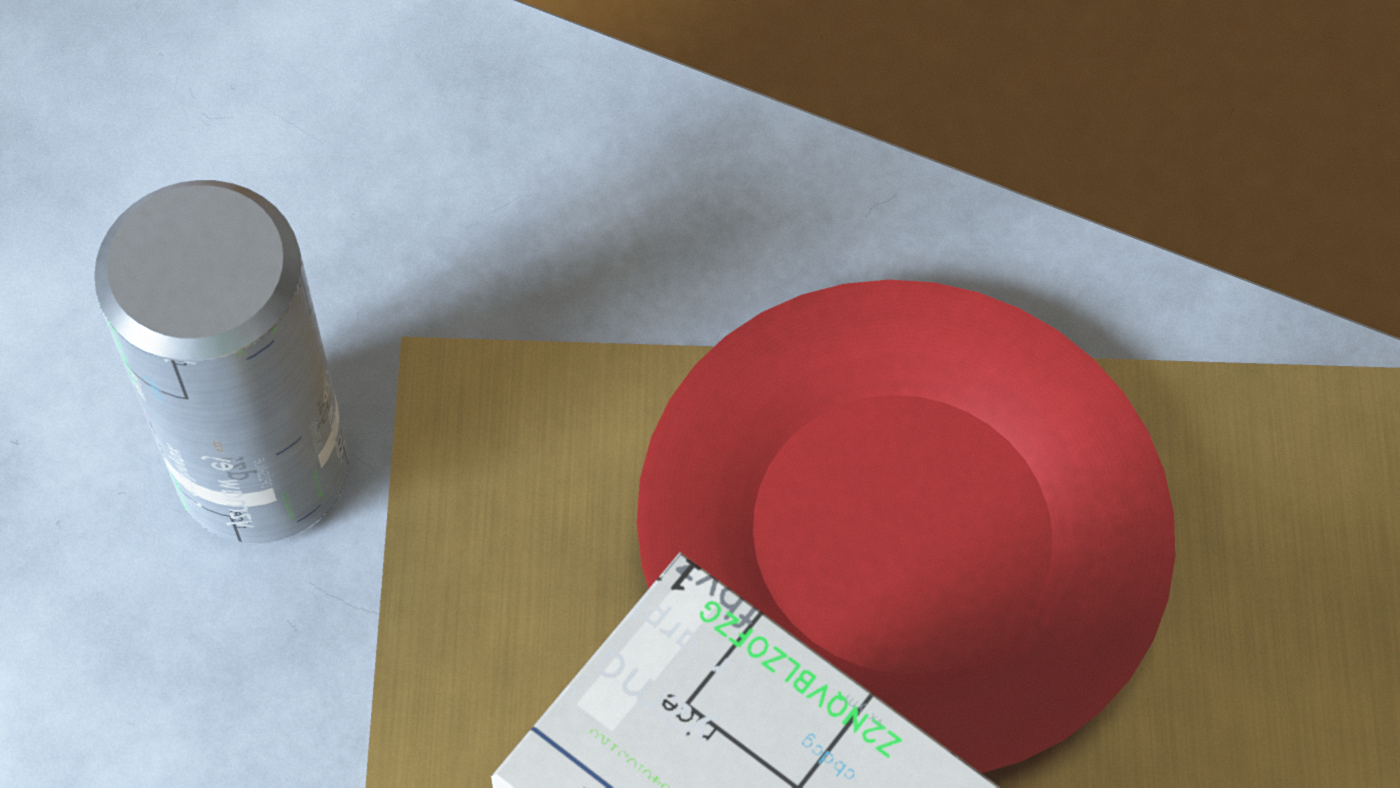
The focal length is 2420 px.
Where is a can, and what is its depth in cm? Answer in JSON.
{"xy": [226, 357], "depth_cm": 61.7}
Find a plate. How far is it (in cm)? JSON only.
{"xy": [923, 506], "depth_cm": 74.1}
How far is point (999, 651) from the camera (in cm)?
72.0
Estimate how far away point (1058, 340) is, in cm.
75.5
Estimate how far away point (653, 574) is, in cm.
71.7
